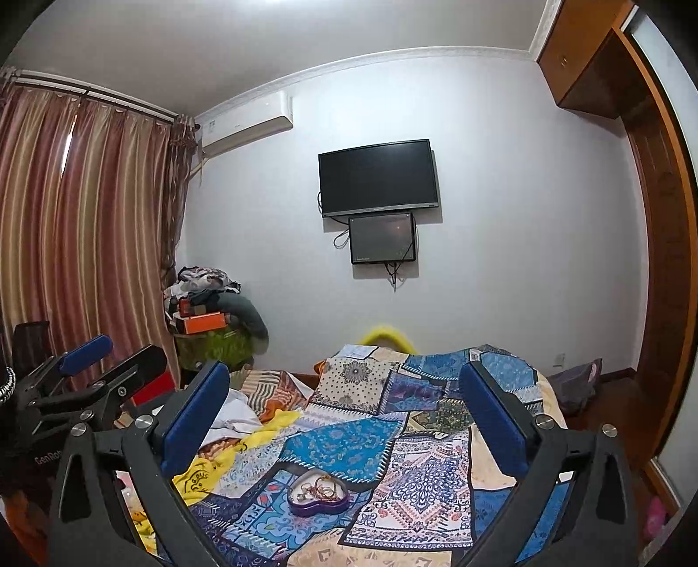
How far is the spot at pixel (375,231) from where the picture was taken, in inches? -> 63.5 inches
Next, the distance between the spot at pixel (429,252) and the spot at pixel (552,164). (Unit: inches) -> 43.6 inches
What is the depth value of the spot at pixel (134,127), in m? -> 1.420 metres
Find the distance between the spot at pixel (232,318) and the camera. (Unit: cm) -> 173.0 centimetres
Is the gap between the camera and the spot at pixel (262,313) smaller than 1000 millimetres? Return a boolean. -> false
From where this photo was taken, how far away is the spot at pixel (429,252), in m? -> 1.610 metres
